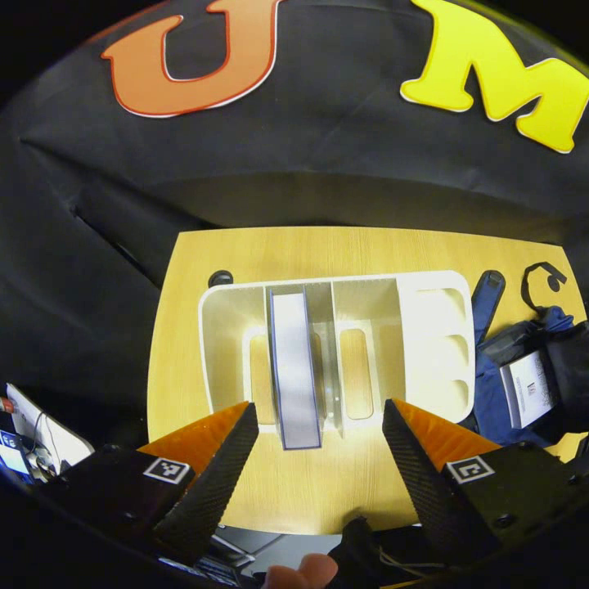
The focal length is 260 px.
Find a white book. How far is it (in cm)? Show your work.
Pixel: (289, 313)
Edges: (271, 372), (312, 367)
Span in pixels = √((312 − 271)² + (372 − 367)²) = 41 px
Real span ≈ 3.5 cm
Depth = focal length × real span / span in pixels = 260 × 3.5 / 41 = 22.2 cm
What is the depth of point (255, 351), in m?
0.441
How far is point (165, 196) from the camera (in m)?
0.402
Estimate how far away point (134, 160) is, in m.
0.289
